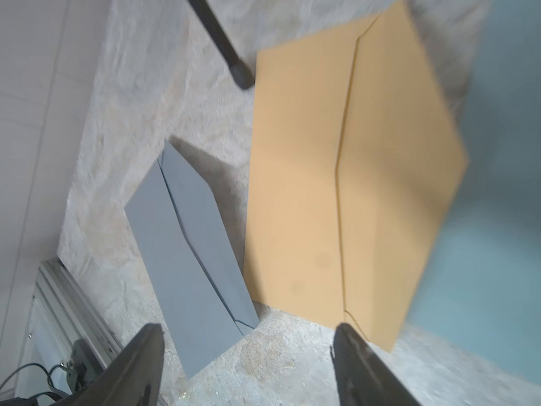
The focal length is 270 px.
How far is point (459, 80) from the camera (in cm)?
16.6
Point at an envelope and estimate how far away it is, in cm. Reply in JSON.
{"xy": [358, 166], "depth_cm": 19.8}
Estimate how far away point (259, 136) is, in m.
0.253
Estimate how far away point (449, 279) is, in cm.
16.2
